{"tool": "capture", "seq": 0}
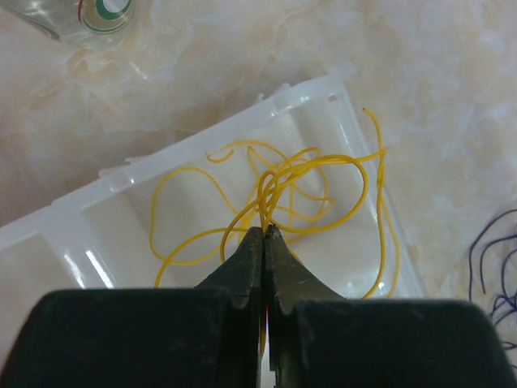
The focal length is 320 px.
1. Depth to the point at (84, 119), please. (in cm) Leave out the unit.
22.2
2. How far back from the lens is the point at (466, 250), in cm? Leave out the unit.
28.1
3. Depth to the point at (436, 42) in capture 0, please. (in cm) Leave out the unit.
24.6
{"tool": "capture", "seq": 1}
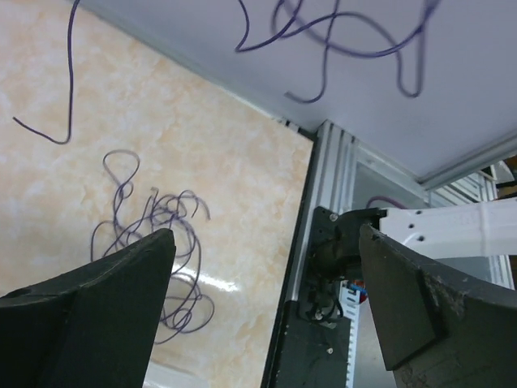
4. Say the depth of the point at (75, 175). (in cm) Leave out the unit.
41.3
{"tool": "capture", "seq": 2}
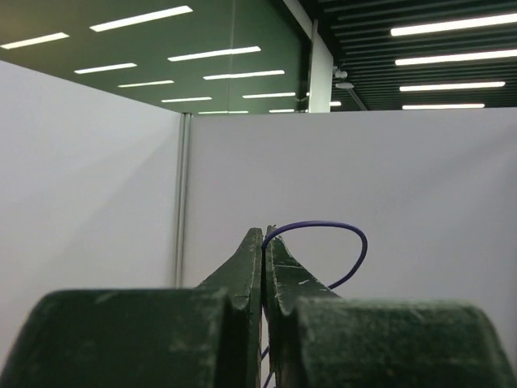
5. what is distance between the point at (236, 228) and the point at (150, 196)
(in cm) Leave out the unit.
29.3
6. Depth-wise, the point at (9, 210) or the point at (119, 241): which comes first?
point at (9, 210)
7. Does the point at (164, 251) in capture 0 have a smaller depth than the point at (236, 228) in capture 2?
Yes
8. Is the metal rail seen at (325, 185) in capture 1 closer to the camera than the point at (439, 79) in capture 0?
No
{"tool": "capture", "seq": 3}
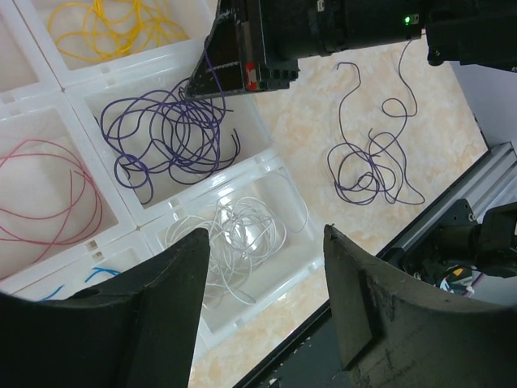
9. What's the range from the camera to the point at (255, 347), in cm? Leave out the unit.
36.9
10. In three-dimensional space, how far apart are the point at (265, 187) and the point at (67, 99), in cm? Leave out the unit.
21.4
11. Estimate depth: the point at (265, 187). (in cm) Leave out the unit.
37.5
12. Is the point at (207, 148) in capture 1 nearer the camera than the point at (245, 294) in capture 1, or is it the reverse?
point at (245, 294) in capture 1
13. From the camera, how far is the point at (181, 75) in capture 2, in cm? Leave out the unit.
140.0
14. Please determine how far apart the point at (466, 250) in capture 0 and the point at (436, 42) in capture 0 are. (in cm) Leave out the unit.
18.0
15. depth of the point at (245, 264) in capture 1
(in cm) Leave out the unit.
47.2
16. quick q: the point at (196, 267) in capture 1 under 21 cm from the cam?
No
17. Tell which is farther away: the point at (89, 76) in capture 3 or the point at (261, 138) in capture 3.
point at (261, 138) in capture 3
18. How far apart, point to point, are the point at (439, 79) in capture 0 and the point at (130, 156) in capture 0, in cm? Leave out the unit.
24.8
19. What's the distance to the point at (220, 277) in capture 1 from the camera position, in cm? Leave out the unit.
44.8
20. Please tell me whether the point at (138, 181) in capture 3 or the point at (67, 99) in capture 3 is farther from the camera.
point at (138, 181) in capture 3
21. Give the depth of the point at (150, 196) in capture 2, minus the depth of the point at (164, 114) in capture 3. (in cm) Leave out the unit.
67.9
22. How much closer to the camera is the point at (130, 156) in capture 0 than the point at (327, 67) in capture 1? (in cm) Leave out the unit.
35.1
